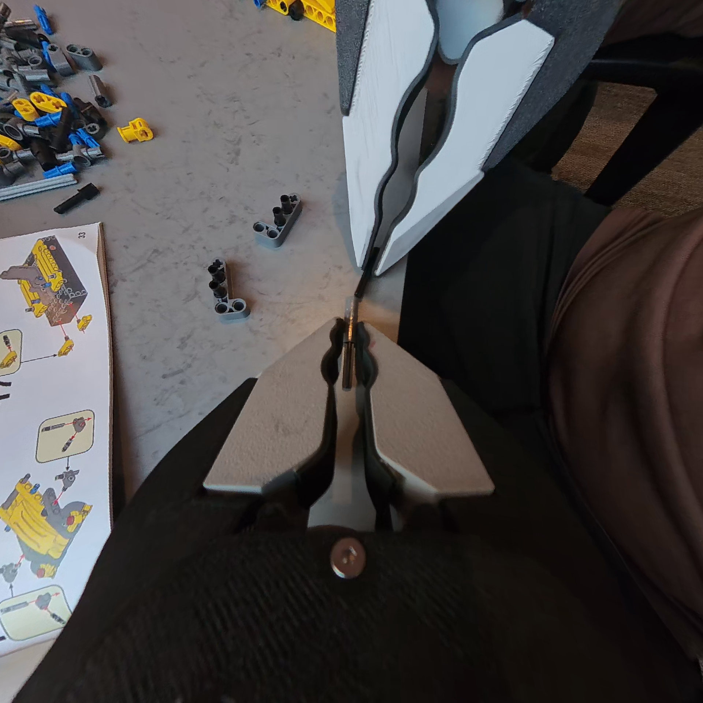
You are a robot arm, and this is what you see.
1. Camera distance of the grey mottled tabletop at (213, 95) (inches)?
about 7.2 in
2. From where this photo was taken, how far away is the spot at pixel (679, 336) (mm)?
about 174 mm
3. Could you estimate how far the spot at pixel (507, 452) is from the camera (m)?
about 0.072 m
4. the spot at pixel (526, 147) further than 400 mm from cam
yes
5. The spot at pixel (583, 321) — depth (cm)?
about 23.2 cm
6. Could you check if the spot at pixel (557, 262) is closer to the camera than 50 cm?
yes
